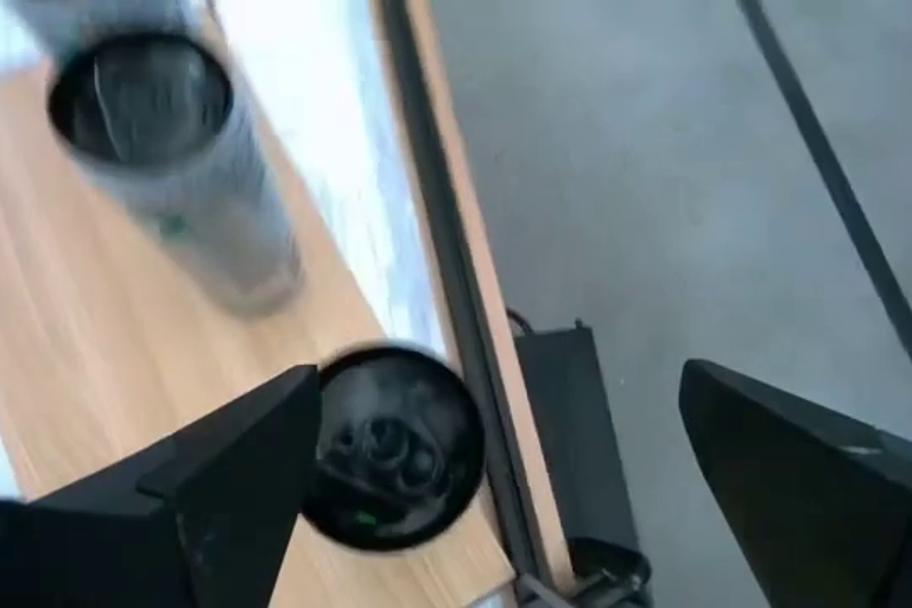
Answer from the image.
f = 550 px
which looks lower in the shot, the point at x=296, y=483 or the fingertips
the point at x=296, y=483
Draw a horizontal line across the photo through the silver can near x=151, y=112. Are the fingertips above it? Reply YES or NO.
NO
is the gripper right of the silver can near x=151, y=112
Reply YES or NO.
YES
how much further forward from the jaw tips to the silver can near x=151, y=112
roughly 7.9 centimeters
